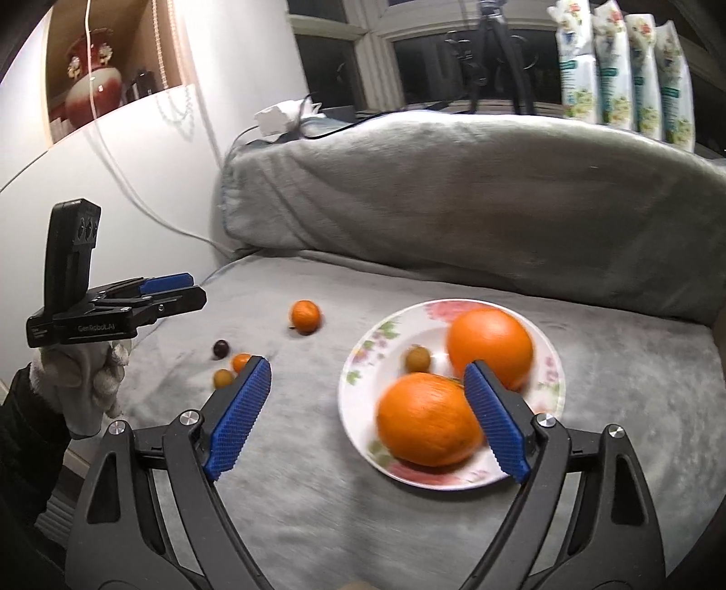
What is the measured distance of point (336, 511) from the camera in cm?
15.0

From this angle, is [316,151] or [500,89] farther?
[500,89]

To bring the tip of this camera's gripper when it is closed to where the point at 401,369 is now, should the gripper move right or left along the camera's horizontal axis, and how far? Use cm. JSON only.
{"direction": "right", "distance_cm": 3.2}

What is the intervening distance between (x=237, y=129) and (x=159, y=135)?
176 millimetres

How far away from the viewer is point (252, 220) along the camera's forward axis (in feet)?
1.540

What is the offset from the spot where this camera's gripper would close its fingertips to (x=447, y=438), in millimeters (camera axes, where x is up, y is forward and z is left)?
(-49, 6, -45)

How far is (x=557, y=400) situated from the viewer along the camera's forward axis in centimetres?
15.6

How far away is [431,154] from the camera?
253 millimetres

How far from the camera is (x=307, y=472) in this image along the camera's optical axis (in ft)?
0.596

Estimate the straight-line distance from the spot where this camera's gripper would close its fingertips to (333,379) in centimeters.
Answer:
14.4

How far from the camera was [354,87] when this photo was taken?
87.8cm

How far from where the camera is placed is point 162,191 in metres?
0.384

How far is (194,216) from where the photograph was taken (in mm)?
454

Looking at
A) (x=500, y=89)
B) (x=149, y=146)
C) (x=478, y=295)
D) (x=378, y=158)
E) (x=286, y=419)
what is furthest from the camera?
(x=500, y=89)

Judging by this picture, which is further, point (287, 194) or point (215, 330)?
point (287, 194)

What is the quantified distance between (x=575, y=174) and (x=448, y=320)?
0.193m

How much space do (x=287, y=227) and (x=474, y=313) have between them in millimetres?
356

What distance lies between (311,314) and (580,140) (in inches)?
13.25

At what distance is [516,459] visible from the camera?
0.062 m

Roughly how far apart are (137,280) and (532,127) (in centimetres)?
41.4

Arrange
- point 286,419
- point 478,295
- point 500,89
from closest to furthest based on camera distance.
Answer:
point 286,419 < point 478,295 < point 500,89

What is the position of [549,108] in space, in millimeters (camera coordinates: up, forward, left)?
(598, 641, -621)

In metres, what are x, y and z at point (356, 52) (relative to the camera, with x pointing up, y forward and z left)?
(0.883, 0.780, 0.033)

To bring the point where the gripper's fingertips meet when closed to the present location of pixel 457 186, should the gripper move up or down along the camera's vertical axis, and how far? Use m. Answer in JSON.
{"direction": "up", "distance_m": 0.136}

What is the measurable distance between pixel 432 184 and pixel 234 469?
333 millimetres

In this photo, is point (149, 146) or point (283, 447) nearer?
point (283, 447)

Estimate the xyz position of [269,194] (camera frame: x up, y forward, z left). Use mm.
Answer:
(157, 440, 164)
